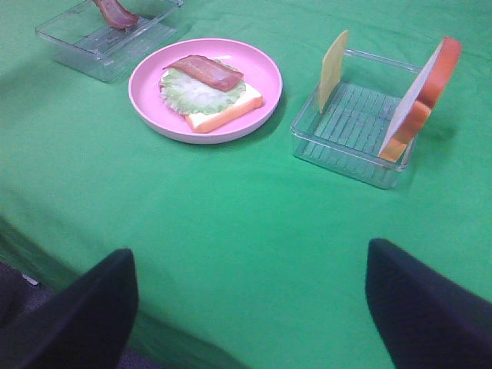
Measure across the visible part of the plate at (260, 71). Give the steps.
Real size ≈ 20.1 cm
Opposite edges: (128, 90), (280, 90)
Size in pixels = 280 - 128 = 152 px
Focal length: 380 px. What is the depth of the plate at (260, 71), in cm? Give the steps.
Depth = focal length · real size / size in pixels = 380 · 20.1 / 152 = 50.3 cm
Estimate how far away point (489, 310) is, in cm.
7.7
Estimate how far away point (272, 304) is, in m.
0.352
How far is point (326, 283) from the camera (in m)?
0.366
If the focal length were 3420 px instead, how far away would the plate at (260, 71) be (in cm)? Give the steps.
Depth = focal length · real size / size in pixels = 3420 · 20.1 / 152 = 452.2 cm
